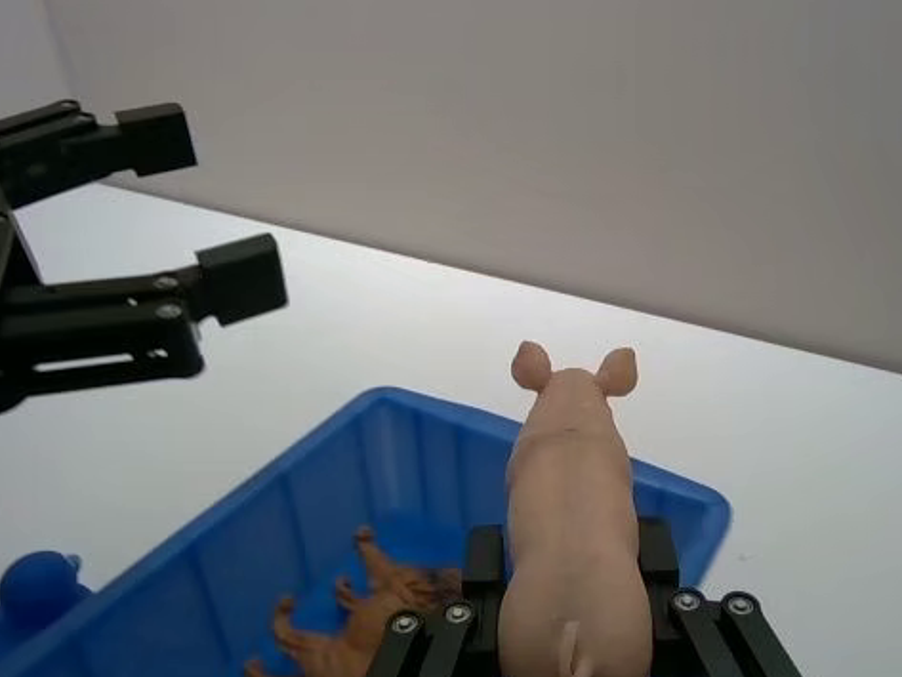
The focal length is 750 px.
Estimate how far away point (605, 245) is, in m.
0.573
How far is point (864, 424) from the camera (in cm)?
45.3
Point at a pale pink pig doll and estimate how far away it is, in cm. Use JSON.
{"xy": [576, 613], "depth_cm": 13.1}
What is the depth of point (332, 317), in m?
0.561
